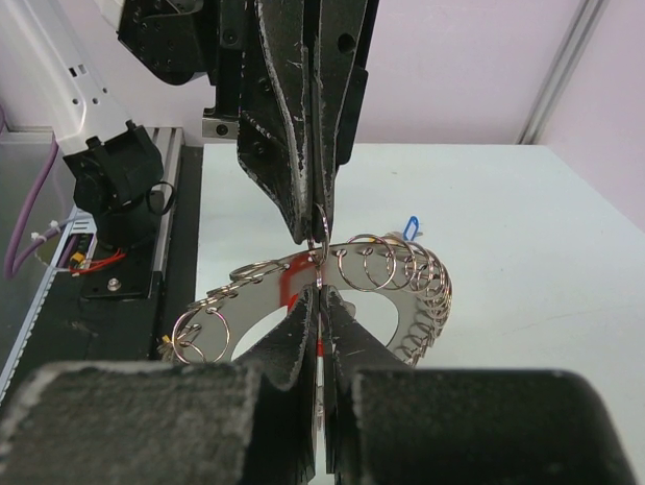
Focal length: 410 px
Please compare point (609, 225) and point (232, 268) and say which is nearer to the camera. point (232, 268)
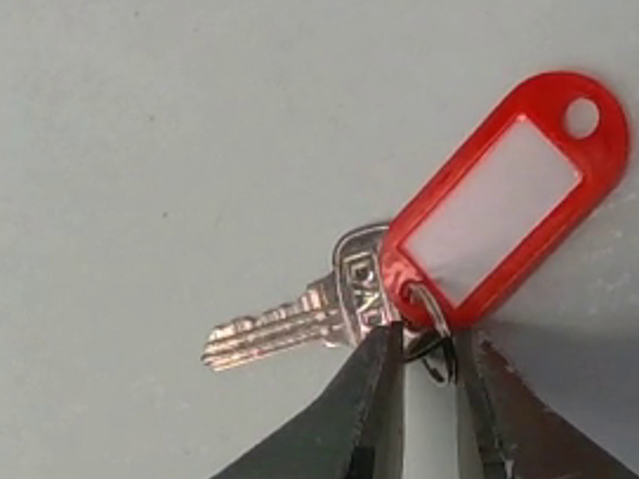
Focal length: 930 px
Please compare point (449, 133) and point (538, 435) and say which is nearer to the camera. point (538, 435)
